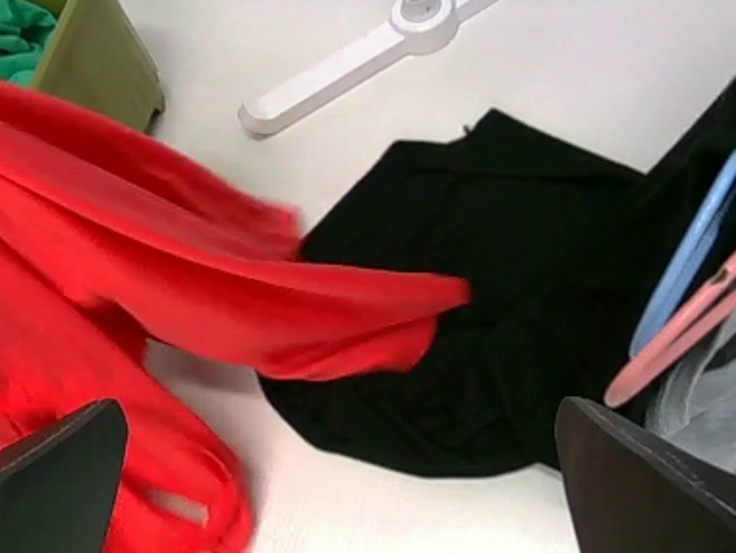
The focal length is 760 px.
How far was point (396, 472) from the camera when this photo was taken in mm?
518

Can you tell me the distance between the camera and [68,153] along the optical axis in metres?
0.409

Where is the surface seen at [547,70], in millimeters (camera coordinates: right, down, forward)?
(152, -173, 655)

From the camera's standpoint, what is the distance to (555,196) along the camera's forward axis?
0.588 meters

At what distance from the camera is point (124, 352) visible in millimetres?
454

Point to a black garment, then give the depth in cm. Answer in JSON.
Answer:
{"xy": [497, 300], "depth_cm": 55.5}

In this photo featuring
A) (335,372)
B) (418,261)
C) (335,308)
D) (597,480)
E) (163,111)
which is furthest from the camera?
(163,111)

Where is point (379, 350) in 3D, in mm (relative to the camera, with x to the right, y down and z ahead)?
(8, 52, 520)

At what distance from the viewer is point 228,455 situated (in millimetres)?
522

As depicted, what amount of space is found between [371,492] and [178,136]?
394 mm

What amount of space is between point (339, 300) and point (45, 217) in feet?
0.580

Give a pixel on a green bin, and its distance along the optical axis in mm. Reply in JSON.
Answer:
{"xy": [91, 0], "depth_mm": 600}

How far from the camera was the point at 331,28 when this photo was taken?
2.425ft

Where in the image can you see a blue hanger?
(700, 252)

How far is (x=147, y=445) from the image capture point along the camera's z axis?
19.24 inches

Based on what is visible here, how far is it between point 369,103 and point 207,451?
1.129ft

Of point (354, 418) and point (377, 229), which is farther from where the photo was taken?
point (377, 229)

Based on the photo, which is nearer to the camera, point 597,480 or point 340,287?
point 597,480

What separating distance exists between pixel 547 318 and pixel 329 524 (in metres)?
0.207

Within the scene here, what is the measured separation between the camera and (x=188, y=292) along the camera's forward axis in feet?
1.422
